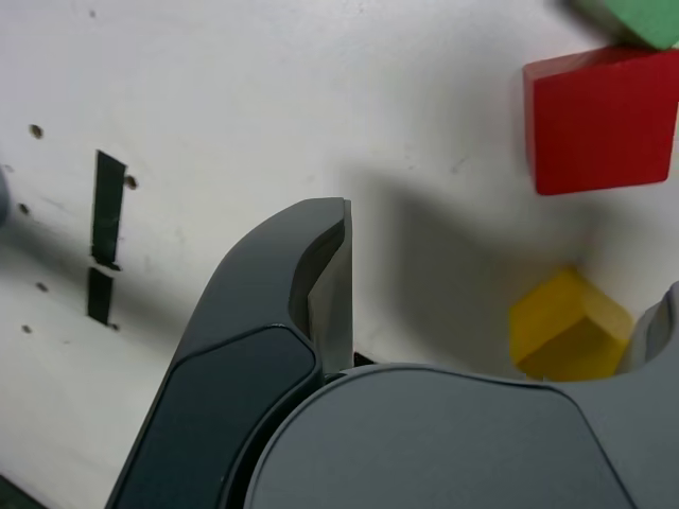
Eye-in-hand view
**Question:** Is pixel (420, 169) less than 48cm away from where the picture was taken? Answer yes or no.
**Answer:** Yes

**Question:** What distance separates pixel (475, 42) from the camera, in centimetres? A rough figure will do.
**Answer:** 16cm

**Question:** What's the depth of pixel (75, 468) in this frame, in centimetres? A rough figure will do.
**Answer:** 51cm

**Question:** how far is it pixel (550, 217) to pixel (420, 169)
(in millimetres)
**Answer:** 63mm

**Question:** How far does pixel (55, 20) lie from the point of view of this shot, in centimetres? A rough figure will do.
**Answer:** 21cm

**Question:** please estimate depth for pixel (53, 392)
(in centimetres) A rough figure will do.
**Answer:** 42cm

